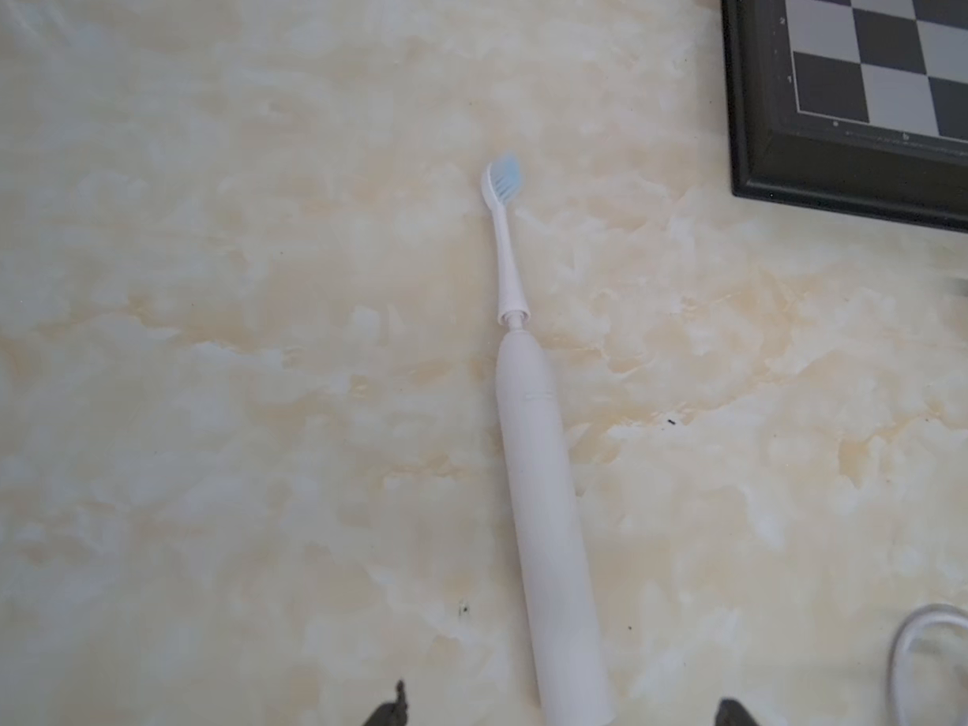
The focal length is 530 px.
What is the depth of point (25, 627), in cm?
17.3
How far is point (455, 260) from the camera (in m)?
0.234
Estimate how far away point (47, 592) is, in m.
0.176
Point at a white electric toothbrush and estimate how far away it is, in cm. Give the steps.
Location: (551, 548)
Endpoints: (517, 545), (581, 534)
Size in the image = sqrt((581 - 517)^2 + (545 - 534)^2) = 65 px
True size: about 2.3 cm
Distance from the camera = focal length * true size / size in the image = 530 * 2.3 / 65 = 18.8 cm
